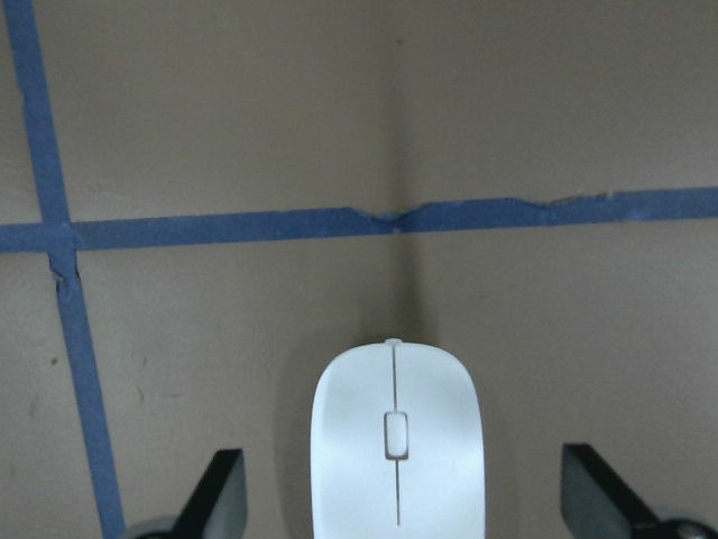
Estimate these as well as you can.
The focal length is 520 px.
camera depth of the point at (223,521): 0.123 m
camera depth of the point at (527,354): 0.183 m
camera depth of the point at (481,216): 0.174 m
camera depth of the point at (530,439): 0.190 m
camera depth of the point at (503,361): 0.184 m
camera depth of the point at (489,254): 0.177 m
